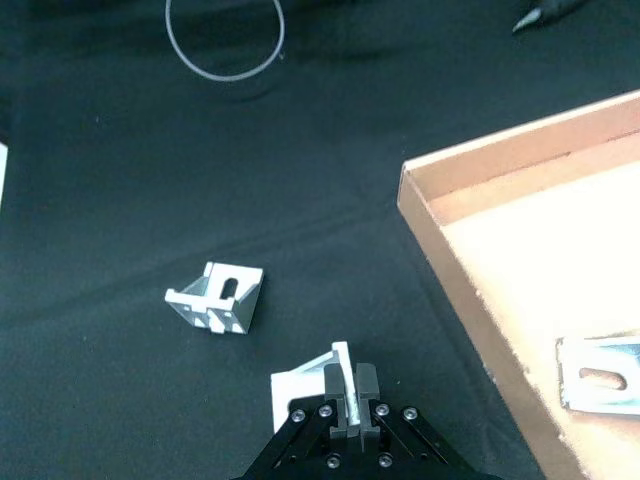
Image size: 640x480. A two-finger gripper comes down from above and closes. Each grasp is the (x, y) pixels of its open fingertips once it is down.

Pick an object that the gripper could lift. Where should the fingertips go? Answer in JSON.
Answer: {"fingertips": [[178, 286], [273, 302]]}

